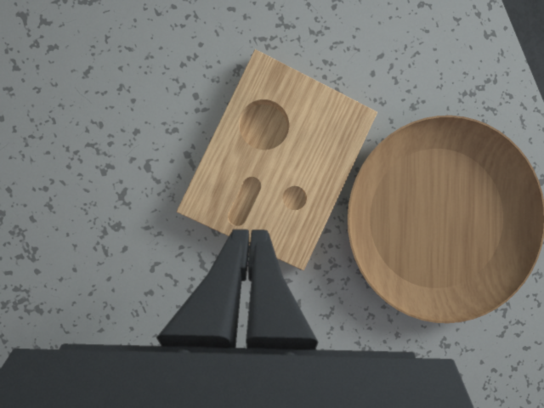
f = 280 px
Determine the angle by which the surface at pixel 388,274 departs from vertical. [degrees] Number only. 69
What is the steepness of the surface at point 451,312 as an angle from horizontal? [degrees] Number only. 36
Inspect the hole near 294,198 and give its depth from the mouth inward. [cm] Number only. 0.5
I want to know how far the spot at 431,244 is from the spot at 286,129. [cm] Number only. 13.9
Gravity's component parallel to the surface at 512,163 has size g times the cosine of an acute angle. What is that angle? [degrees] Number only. 57
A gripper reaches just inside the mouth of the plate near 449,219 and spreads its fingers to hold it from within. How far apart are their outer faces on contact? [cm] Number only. 14.6
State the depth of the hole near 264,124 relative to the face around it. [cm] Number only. 1.0
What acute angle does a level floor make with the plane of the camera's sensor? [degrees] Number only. 4
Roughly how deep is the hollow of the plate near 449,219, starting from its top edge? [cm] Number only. 1.2
